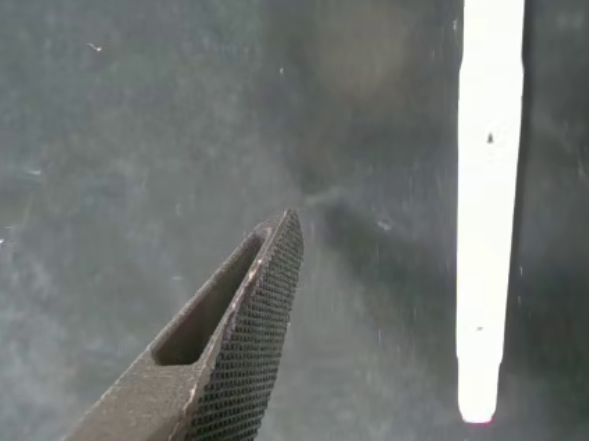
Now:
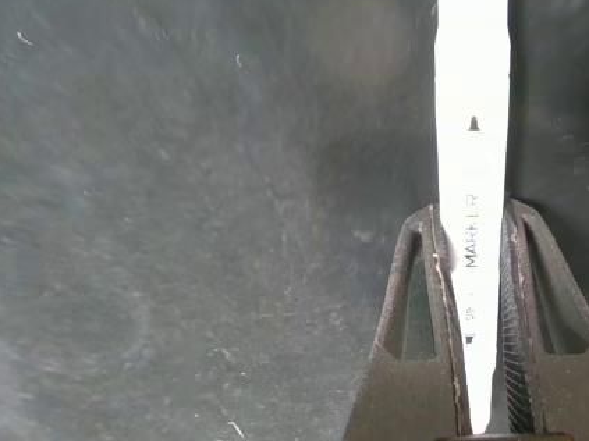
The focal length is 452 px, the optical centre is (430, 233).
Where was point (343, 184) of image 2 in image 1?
[369, 179]
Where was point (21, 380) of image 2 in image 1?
[66, 354]
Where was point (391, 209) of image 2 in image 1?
[412, 202]
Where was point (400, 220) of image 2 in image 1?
[418, 210]
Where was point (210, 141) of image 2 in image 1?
[253, 138]
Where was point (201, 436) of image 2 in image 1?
hidden
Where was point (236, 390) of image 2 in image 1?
hidden
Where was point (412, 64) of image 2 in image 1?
[435, 74]
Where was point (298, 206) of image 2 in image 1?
[328, 198]
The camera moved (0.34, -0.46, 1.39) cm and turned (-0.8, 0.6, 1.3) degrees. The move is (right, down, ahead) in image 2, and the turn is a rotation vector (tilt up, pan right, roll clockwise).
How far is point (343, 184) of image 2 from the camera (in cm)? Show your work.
Match in image 1: (369, 179)
Lens distortion: small
Without the rotation = (369, 179) rotated by (0.8, -0.6, -1.3) degrees = (363, 174)
Parallax in x = 363 - 343 = 20 px
Pixels from centre = 363 - 430 = -67 px
Depth = (focal length · move right - pixels from centre · move ahead) / parallax = (452 · 0.34 - (-67) · 1.39) / 20 = (153.68 - (-93.13)) / 20 = 246.81 / 20 = 12.3 cm
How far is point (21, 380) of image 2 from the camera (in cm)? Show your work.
Match in image 1: (66, 354)
Lens distortion: small
Without the rotation = (66, 354) rotated by (0.8, -0.6, -1.3) degrees = (62, 357)
Parallax in x = 62 - 21 = 41 px
Pixels from centre = 62 - 430 = -368 px
Depth = (focal length · move right - pixels from centre · move ahead) / parallax = (452 · 0.34 - (-368) · 1.39) / 41 = (153.68 - (-511.52)) / 41 = 665.2 / 41 = 16.2 cm
